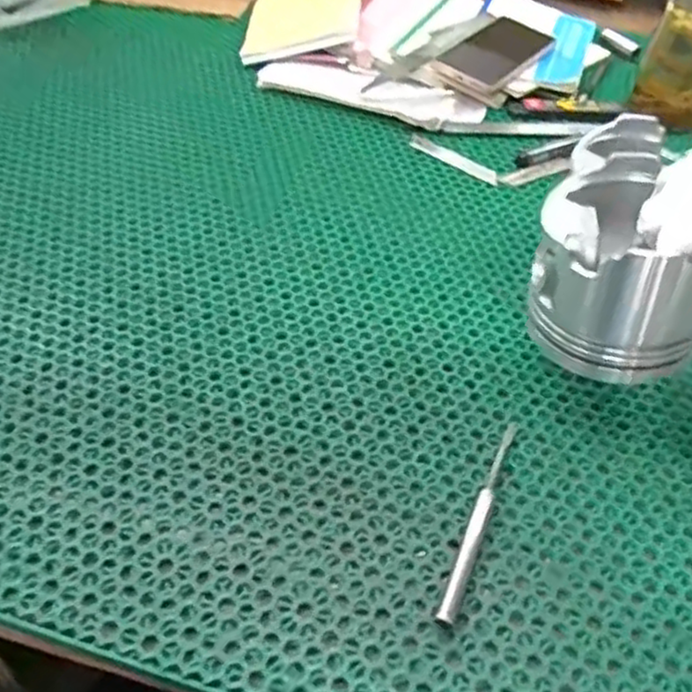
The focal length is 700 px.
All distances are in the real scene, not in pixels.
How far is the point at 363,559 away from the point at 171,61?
0.61m

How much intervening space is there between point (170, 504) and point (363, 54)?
0.56 meters

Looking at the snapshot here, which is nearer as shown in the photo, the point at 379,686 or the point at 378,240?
the point at 379,686

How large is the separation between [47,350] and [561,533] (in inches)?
14.32

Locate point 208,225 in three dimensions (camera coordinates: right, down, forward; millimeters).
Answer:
(-118, -103, 605)

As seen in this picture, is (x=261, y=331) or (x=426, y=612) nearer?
(x=426, y=612)

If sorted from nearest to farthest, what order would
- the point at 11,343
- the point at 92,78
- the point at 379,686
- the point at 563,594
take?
the point at 379,686 < the point at 563,594 < the point at 11,343 < the point at 92,78

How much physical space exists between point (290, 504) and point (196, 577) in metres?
0.07

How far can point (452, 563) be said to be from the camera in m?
0.41

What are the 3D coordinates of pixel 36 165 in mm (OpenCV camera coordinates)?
(-276, -161, 628)

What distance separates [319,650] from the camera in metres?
0.37

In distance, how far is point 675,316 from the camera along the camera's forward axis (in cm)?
42.7

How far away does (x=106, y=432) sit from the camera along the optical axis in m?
0.46

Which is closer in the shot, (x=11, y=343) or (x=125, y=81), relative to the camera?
(x=11, y=343)

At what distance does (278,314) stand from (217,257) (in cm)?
8.2

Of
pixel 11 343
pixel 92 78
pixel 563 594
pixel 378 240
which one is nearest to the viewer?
pixel 563 594

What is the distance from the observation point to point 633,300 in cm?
43.0

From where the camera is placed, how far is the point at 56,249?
0.57m

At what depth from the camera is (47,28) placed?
0.83 m

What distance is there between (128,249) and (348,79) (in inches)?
13.11

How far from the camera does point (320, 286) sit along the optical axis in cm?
55.9

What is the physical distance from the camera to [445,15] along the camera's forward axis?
843 mm

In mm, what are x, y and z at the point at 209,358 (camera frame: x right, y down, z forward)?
(-98, 9, 504)
